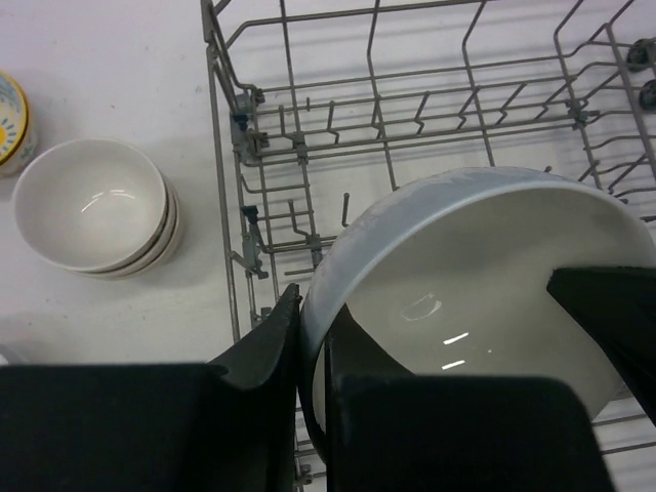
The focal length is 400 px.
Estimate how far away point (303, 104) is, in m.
0.454
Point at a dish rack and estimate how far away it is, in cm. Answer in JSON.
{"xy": [352, 101], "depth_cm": 45.0}
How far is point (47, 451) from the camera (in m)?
0.030
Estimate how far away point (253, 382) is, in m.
0.068
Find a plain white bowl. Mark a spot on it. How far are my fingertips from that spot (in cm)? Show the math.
Where the fingertips would meet: at (312, 315), depth ≈ 14.8 cm
Plain white bowl: at (89, 199), depth ≈ 35.9 cm
Forward = object depth - fingertip depth = 35.9 - 14.8 = 21.1 cm
Right of the fingertips ≈ -21.4 cm
Down from the fingertips ≈ -7.0 cm
Straight-line distance = sqrt(forward^2 + right^2 + down^2) = sqrt(21.1^2 + (-21.4)^2 + (-7.0)^2) = 30.9 cm
